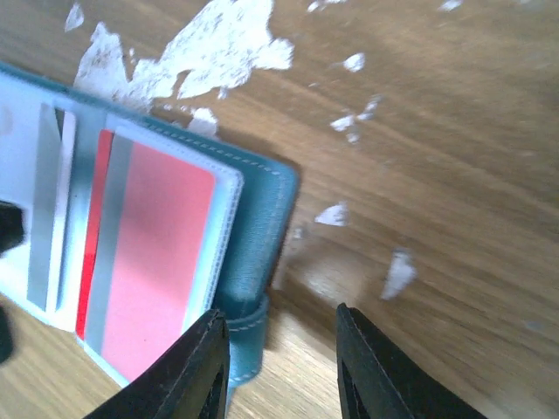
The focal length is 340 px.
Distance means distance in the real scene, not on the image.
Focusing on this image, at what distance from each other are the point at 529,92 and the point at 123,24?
0.414ft

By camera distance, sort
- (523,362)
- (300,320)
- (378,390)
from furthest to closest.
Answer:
(300,320) → (523,362) → (378,390)

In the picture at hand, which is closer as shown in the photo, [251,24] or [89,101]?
[251,24]

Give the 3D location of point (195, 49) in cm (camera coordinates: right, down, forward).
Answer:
(-2.8, -5.2, 11.0)

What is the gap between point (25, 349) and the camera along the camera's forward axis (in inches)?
6.96

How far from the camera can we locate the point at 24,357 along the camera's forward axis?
0.18m

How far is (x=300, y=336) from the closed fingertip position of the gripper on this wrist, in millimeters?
17

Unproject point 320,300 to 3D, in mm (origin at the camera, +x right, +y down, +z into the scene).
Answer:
(12, 28, 105)

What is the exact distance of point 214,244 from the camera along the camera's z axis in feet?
0.32

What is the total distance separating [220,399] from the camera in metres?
0.09

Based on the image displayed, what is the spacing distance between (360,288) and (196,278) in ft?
0.16

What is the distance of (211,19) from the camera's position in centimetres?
10.5

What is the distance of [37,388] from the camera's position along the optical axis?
17.7cm

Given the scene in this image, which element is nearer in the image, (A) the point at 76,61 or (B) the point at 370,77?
(B) the point at 370,77

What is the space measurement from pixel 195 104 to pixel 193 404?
0.285ft

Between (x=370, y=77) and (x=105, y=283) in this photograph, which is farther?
(x=105, y=283)

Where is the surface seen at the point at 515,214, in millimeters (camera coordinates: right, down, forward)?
(56, 1, 81)

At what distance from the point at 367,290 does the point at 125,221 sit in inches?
3.20

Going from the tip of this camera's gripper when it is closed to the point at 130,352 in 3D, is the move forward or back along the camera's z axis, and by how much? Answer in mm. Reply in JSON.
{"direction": "forward", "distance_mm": 27}

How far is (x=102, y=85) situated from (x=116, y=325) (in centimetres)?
9.0

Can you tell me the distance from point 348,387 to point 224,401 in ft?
0.11

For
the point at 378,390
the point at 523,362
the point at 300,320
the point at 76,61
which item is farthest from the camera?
the point at 76,61

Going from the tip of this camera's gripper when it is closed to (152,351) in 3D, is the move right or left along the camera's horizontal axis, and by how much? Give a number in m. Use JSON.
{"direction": "left", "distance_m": 0.045}

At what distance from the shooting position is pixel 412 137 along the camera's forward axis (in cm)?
8.7

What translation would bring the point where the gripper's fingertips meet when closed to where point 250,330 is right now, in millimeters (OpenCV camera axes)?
(-10, 3, 6)

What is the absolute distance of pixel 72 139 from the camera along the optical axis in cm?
12.1

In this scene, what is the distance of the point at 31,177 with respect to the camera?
0.13 meters
